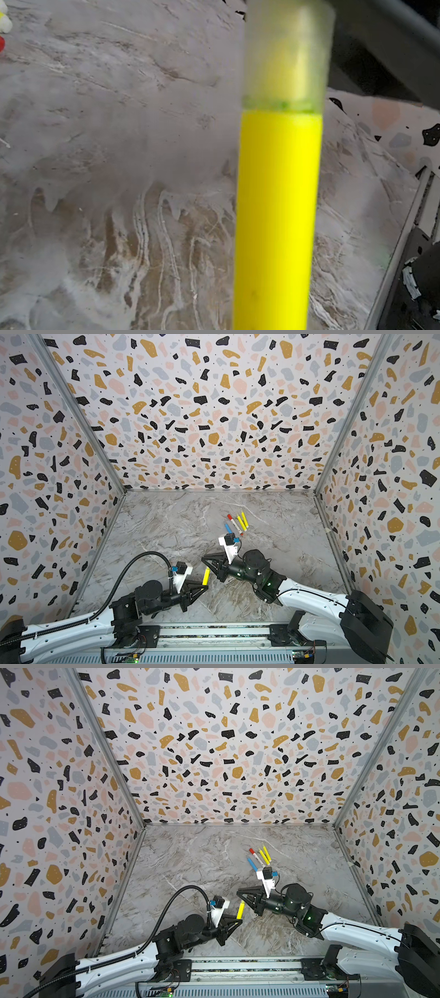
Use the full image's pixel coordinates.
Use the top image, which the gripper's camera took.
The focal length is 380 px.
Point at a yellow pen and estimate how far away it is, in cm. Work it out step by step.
Position in the image: (275, 279)
Edges: (236, 222), (315, 227)
Span in pixels = sqrt((315 - 236)**2 + (227 - 222)**2) = 79 px
Real span ~ 1.3 cm
Depth = focal length * real span / span in pixels = 380 * 1.3 / 79 = 6.3 cm
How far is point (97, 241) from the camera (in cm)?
27.0
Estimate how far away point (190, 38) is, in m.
0.53
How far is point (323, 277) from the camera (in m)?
0.37
